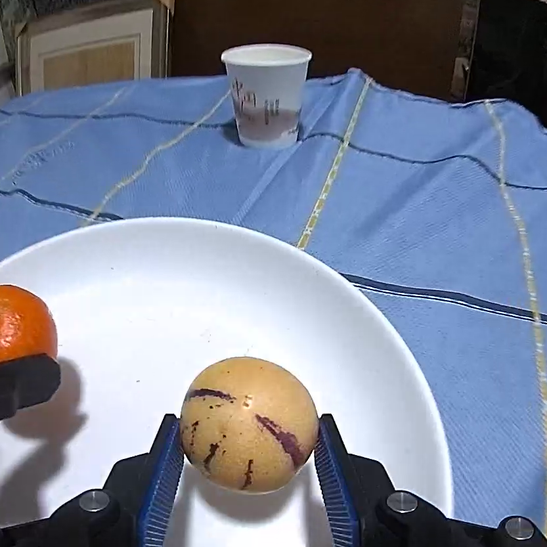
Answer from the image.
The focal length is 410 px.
Someone meant to say 'the left one' of the paper cup and the orange at column 4, row 322, as the camera sees them, but said 'the right one' by mistake. Which did they intend, the paper cup or the orange at column 4, row 322?
the orange

With zero at the image's left edge, would a horizontal ruler reading at the orange at column 4, row 322 exceed one at the paper cup?
no

In a camera frame with z pointing forward, is the z-offset from the orange at column 4, row 322 to the paper cup negative or positive?
positive

